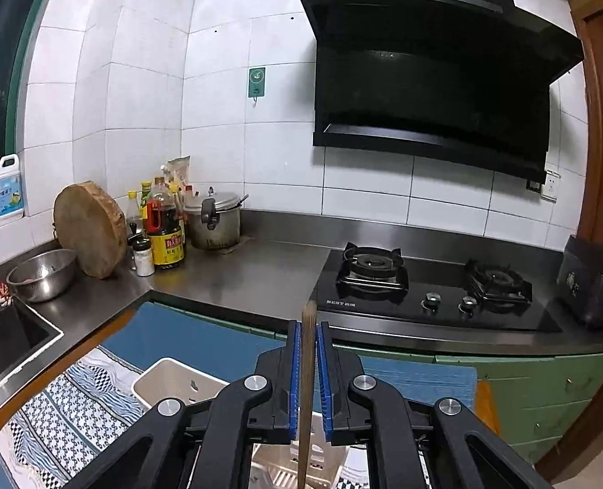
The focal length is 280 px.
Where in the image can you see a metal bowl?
(42, 276)

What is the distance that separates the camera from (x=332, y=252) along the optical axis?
102.2cm

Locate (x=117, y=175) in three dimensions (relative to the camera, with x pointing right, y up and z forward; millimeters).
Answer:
(-646, 253, 804)

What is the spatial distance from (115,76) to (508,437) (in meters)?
1.825

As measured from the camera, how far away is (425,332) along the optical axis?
568 millimetres

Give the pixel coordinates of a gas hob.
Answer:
(432,292)

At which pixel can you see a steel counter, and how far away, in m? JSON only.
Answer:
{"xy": [234, 278], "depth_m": 0.797}

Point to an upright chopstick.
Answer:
[306, 395]

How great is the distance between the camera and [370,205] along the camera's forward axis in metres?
1.017

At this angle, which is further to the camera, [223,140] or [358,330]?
[223,140]

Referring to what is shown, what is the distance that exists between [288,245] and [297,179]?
25.9 cm

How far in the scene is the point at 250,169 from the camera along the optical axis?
42.92 inches

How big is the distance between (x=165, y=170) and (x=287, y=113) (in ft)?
1.758

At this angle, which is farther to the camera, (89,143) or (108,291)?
(89,143)

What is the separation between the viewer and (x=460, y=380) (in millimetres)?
351

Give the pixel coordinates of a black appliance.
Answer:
(595, 287)

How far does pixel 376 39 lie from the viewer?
730 mm

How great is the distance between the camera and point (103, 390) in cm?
31.8

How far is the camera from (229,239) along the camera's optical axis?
3.316 ft

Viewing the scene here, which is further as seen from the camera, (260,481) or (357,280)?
(357,280)

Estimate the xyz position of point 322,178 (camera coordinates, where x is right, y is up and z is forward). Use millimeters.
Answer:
(80, 249, 1035)

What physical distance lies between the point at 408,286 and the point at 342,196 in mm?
446
